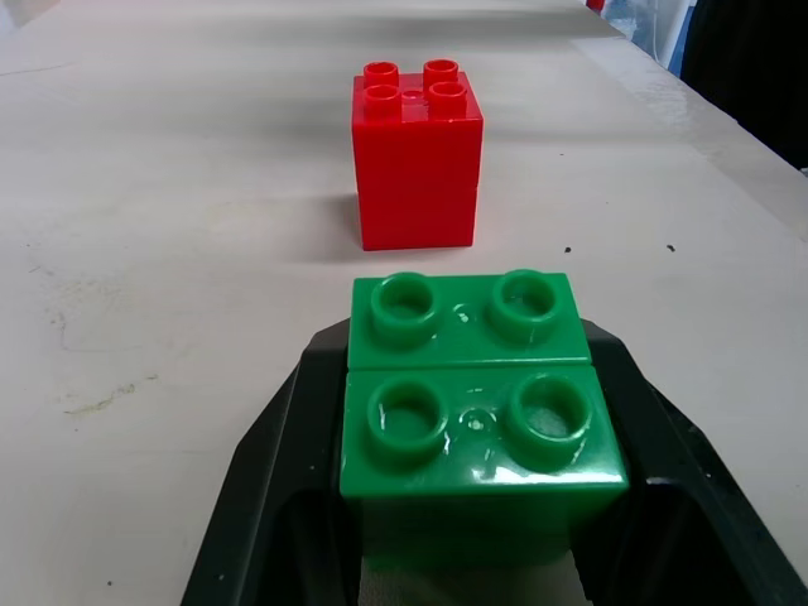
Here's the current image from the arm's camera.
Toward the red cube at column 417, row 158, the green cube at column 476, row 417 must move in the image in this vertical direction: up.
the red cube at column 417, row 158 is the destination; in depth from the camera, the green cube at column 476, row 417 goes farther
